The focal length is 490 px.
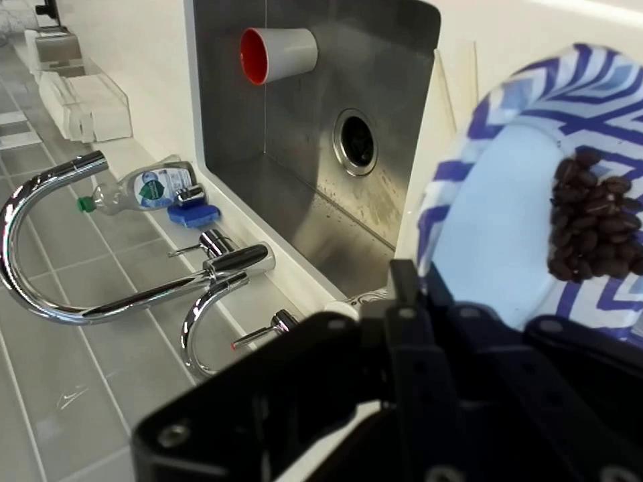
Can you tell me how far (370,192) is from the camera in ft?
2.799

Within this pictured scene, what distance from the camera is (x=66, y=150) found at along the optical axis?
122.9cm

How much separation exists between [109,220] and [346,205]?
1.580 ft

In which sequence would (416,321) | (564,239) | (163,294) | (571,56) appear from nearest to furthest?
(416,321) → (571,56) → (564,239) → (163,294)

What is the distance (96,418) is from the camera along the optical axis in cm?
65.6

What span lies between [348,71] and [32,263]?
2.127 feet

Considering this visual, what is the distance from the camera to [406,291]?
14.3 centimetres

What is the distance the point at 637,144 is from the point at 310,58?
752mm

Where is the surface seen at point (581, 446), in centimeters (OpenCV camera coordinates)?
(3.9, 3.1, 7.5)

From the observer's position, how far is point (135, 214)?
101.8cm

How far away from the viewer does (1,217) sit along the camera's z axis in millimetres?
651

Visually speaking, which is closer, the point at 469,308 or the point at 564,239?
the point at 469,308

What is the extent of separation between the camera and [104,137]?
1236mm

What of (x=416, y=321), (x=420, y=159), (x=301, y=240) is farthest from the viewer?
(x=301, y=240)

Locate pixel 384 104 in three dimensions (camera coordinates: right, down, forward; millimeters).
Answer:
(97, -214, 768)

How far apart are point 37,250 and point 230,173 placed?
39.3 centimetres

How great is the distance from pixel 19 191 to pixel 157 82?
490mm

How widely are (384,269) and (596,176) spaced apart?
65.0 cm

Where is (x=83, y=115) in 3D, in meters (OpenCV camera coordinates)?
(-0.573, -0.302, 1.182)

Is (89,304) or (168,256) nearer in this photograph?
(89,304)

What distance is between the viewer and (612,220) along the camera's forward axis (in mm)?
193

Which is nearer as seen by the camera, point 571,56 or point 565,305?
point 571,56

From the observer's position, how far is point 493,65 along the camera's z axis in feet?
1.310
